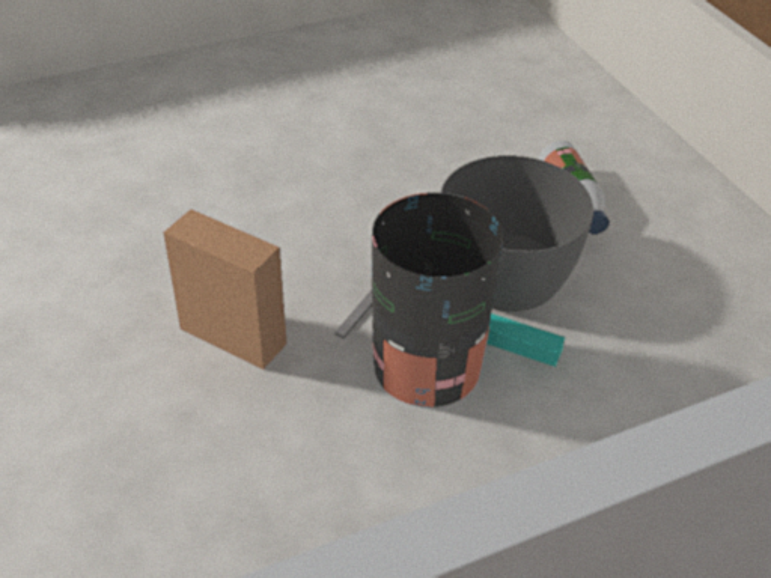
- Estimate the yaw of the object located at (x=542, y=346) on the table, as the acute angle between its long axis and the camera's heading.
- 67 degrees.
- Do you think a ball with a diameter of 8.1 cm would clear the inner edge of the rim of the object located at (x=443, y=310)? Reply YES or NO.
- YES.
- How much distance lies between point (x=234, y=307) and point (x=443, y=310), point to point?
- 23.6 cm.
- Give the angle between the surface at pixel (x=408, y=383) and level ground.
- 88 degrees.
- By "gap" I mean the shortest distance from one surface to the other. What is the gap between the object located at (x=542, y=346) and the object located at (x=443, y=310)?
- 0.9 cm.
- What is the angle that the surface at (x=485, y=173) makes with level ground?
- 87 degrees.
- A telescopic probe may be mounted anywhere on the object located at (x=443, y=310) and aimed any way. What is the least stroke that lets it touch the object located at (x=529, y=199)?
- 3.4 cm.
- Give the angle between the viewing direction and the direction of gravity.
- 46 degrees.
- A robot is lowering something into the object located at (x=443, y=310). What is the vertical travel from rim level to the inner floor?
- 19.2 cm.
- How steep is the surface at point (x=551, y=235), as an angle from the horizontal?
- 72 degrees.
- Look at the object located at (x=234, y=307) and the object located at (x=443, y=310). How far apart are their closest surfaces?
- 9.7 cm.
